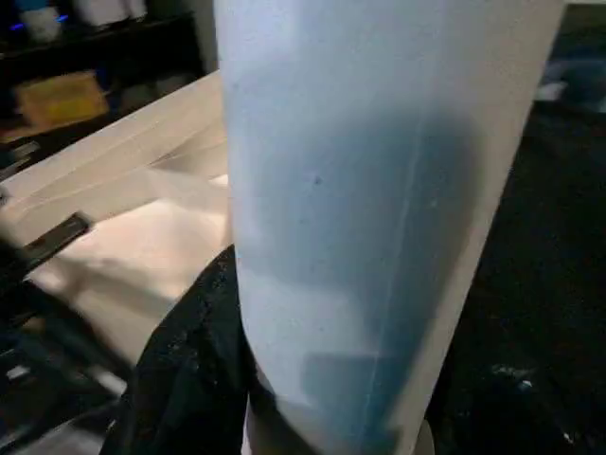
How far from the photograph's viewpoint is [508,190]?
33.3cm

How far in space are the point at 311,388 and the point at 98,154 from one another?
423mm

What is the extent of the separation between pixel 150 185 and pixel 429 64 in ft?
1.202

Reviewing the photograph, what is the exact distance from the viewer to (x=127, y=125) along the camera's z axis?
44.7 cm

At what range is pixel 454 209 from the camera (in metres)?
0.052

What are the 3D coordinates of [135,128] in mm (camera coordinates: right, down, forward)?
(-200, -124, 449)

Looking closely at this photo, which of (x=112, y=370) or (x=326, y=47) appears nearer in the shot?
(x=326, y=47)

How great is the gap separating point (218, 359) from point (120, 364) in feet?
0.675

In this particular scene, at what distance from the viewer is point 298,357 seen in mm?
65

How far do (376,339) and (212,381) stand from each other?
2.8cm

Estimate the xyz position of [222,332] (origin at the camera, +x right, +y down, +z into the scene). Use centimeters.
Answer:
(-1.5, 1.9, 6.9)

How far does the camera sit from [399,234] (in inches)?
2.04

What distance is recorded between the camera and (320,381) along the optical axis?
67 millimetres

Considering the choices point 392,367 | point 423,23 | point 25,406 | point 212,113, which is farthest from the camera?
point 212,113

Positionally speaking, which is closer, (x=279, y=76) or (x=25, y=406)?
(x=279, y=76)

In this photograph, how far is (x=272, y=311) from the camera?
64 mm

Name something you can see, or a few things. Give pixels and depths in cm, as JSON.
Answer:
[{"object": "leg", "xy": [380, 189], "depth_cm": 4.8}]

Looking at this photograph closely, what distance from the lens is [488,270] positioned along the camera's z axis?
260 mm
